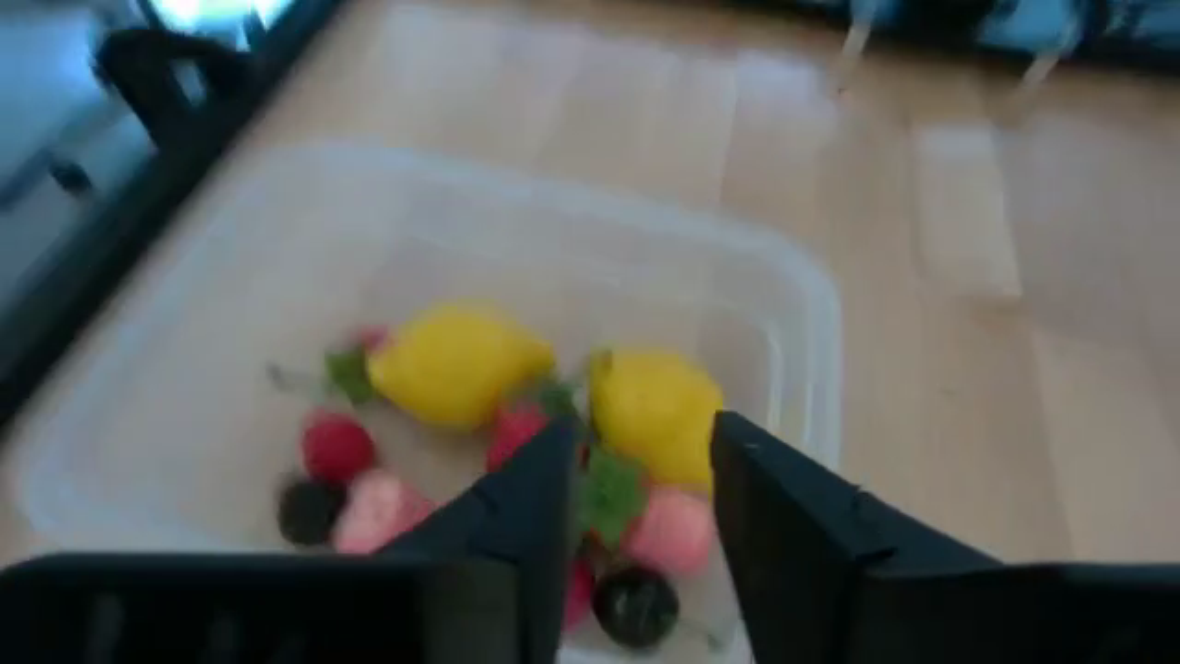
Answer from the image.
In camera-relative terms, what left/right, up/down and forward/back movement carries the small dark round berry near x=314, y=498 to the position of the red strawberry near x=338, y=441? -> Right by 0.4 centimetres, up by 1.7 centimetres and forward by 0.8 centimetres
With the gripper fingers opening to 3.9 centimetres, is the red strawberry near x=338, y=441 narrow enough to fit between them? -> Yes
